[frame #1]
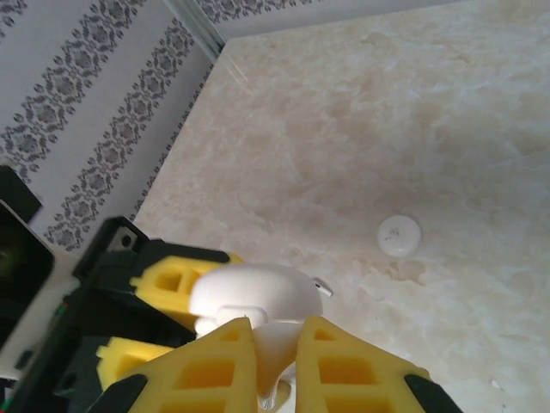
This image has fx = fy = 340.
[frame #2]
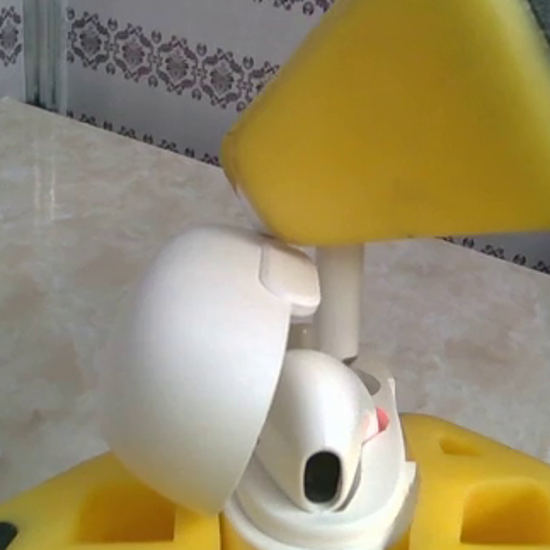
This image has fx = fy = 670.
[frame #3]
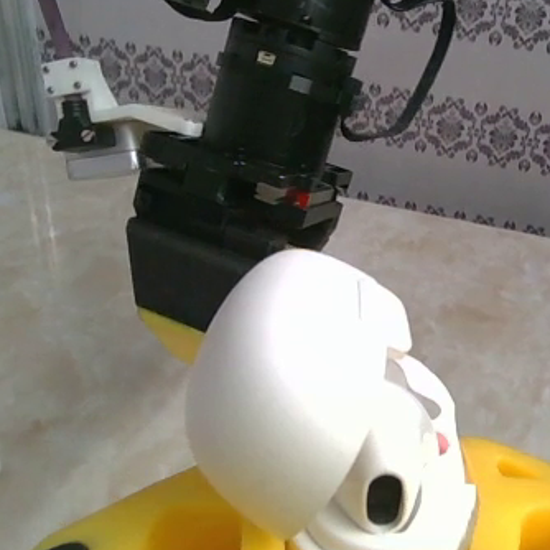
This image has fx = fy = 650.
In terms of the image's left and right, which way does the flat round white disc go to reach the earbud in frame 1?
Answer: Left
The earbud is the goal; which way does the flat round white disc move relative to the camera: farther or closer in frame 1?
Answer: Closer
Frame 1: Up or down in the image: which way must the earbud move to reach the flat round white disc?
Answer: Up
